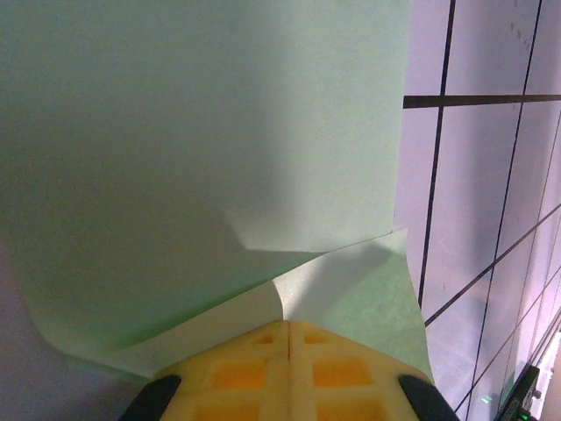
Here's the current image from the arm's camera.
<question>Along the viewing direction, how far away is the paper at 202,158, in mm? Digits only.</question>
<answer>67</answer>
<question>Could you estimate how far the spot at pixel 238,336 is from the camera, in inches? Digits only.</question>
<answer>3</answer>
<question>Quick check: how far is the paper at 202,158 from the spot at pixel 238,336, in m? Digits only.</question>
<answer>0.04</answer>
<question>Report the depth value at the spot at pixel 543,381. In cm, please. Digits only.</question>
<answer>55</answer>
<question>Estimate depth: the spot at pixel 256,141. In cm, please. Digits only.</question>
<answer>7</answer>
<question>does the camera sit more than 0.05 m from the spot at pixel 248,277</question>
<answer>Yes.</answer>
